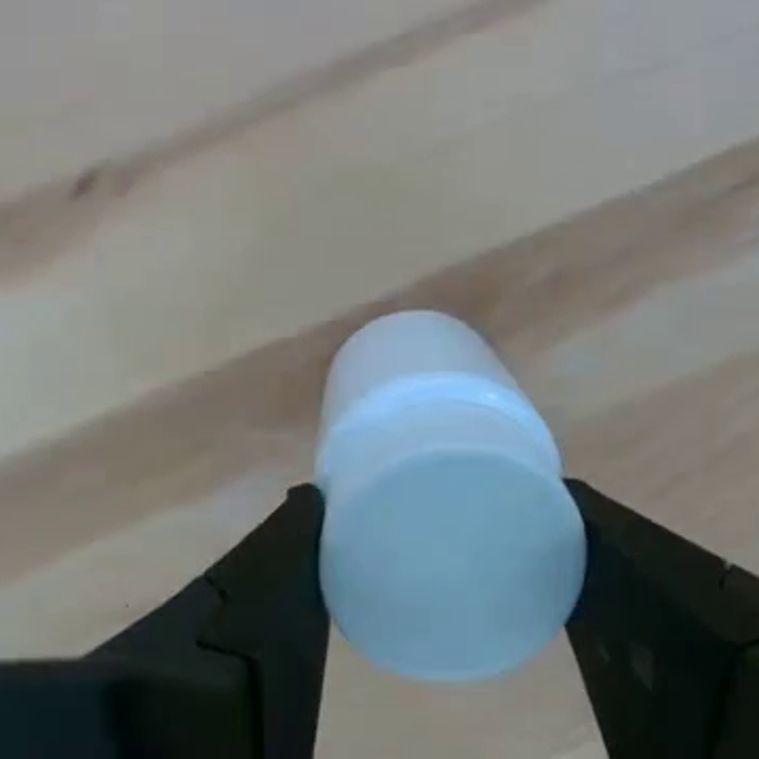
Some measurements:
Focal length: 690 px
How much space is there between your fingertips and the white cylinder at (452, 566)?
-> 0.023 m
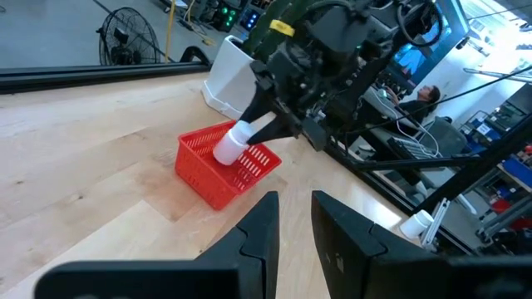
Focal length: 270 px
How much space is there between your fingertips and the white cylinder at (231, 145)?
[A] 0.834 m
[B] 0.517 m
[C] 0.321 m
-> [C]
